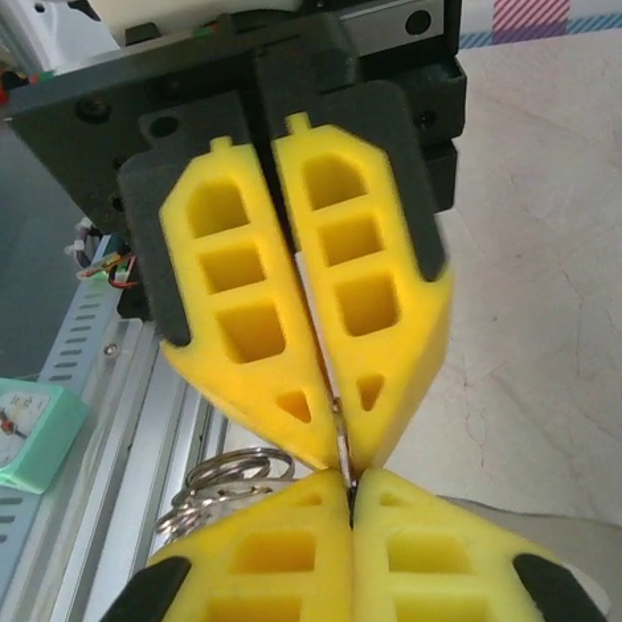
[request] Sweeping sideways from the photo's centre, which direction gets you to the teal clock before you hit the edge, right or left?
[reply] Left
[request] Would turning the camera left swing it toward or away from the teal clock?
[reply] Toward
